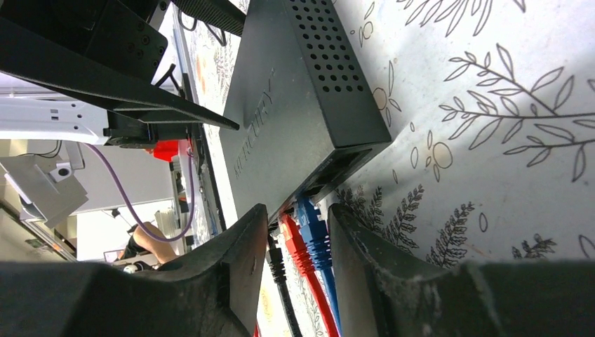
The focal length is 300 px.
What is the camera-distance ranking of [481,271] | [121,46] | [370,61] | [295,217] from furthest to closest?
[121,46]
[295,217]
[370,61]
[481,271]

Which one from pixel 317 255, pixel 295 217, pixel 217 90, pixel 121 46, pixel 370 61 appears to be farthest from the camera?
pixel 217 90

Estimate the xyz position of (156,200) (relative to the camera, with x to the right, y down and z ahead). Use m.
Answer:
(-1.082, 0.214, 2.279)

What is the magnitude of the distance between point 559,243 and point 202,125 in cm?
52.5

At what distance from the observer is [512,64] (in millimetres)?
71

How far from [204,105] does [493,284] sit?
46.9 centimetres

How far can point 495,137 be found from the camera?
77 millimetres

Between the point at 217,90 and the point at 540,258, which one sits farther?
the point at 217,90

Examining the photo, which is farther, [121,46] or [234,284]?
[121,46]

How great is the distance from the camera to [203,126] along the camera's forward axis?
52.4 centimetres

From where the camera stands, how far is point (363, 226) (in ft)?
0.35

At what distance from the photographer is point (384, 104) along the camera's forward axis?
0.11 metres

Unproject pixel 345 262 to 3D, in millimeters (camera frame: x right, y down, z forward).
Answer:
(14, 28, 94)

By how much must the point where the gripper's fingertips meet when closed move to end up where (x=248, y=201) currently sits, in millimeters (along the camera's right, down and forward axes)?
(-34, 1, 52)

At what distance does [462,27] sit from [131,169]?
2.49m

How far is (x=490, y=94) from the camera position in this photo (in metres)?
0.08

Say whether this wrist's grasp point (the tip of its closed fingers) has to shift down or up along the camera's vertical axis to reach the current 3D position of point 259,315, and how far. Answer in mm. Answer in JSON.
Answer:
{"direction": "down", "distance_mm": 136}

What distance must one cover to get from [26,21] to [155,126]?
1.287 feet

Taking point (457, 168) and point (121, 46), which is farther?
point (121, 46)

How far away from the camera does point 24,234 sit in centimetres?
356.9

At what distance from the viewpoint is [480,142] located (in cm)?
8.0

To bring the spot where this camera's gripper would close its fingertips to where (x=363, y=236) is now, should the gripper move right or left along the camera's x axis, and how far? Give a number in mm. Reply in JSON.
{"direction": "right", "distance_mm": 21}

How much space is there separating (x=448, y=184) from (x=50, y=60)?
0.17m

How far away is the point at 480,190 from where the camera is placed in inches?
3.22

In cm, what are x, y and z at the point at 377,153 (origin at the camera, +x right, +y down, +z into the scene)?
(2.9, -0.7, 11.6)

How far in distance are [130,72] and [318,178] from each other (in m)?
0.15

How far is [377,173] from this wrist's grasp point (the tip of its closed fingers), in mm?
47
